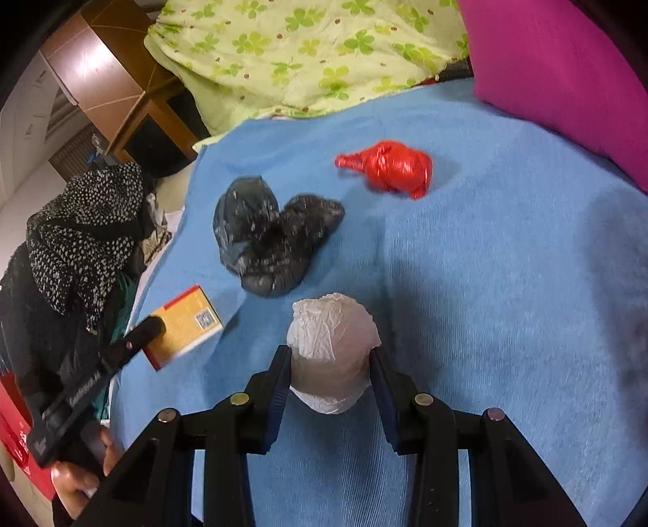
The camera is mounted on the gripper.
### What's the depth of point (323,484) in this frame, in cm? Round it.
Around 13 centimetres.

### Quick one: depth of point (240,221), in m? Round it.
Depth: 0.19 metres.

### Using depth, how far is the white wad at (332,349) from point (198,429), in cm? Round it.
About 7 centimetres, straight-line.

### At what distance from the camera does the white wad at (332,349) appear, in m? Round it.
Estimated at 0.11 metres.

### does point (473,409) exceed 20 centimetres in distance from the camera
Nope

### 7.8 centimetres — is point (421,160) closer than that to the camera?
Nope

